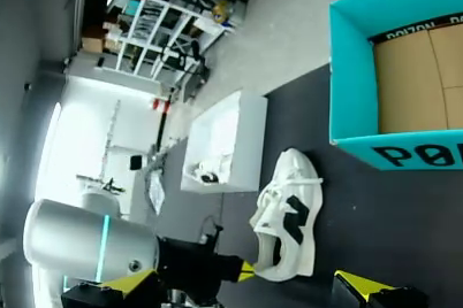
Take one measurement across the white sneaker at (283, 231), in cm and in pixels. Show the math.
True size ≈ 27.8 cm
Endpoints: (277, 281), (294, 149)
Size in the image = √((294 − 277)² + (281 − 149)²) = 133 px
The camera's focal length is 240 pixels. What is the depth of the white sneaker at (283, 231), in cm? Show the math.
Distance = focal length × true size ÷ size in the image = 240 × 27.8 ÷ 133 = 50.2 cm
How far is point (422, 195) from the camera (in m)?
0.322
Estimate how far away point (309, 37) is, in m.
1.741
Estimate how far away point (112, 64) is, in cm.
416.1
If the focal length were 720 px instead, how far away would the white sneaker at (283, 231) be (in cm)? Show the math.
Distance = focal length × true size ÷ size in the image = 720 × 27.8 ÷ 133 = 150.5 cm
